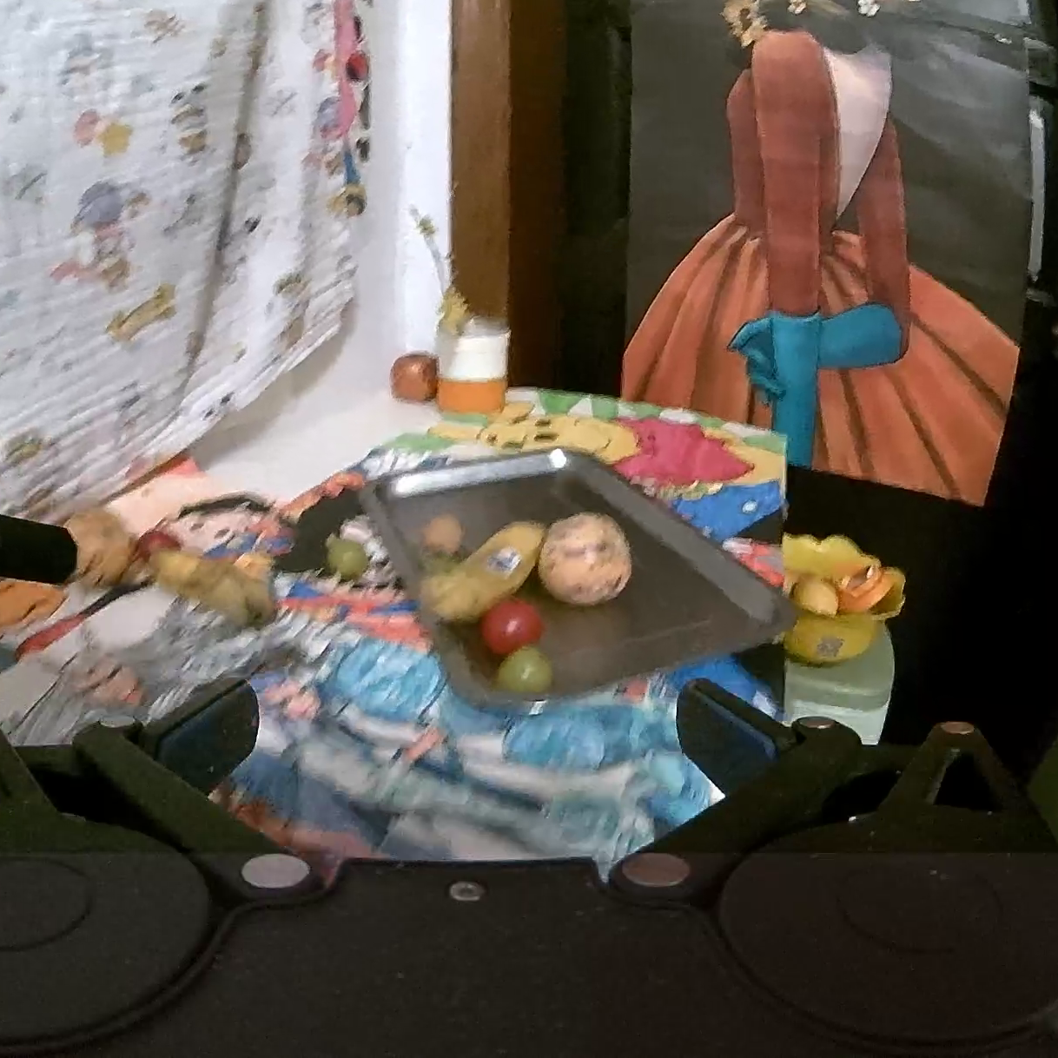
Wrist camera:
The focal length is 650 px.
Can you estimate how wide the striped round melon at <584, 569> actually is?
about 54 mm
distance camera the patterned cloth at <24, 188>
about 320 mm
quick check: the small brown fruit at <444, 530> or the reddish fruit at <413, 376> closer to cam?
the small brown fruit
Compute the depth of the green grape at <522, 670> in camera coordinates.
about 293 mm
